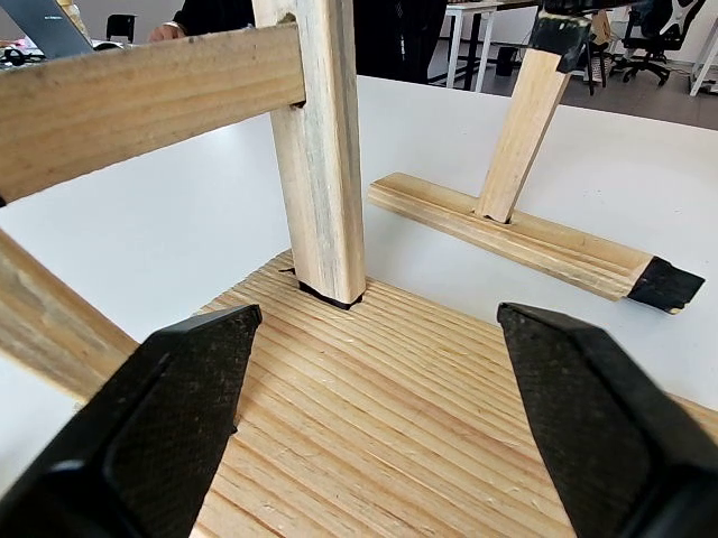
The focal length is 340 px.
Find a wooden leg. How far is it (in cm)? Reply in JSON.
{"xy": [315, 133], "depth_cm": 13.9}
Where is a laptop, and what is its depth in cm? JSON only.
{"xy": [43, 21], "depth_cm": 59.1}
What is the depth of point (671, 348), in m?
0.193
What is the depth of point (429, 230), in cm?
28.5
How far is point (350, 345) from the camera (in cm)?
16.3
